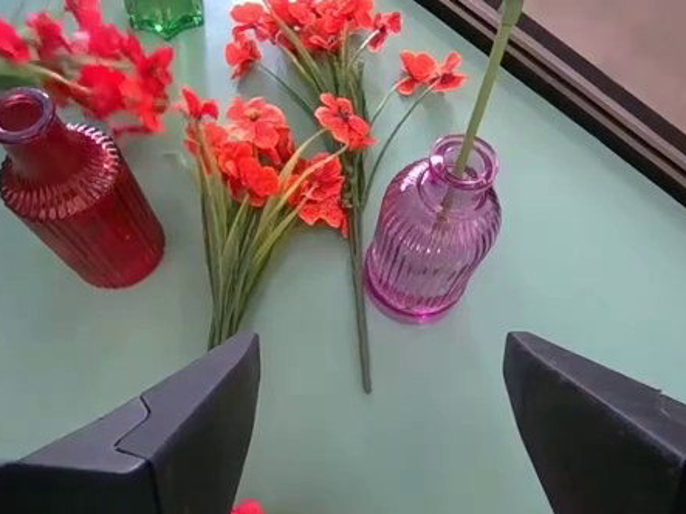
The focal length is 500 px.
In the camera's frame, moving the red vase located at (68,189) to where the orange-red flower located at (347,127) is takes 13.3 cm right, 5.4 cm up and 8.7 cm forward.
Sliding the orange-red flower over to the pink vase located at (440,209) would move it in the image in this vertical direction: down.
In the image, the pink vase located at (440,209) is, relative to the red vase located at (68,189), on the right.
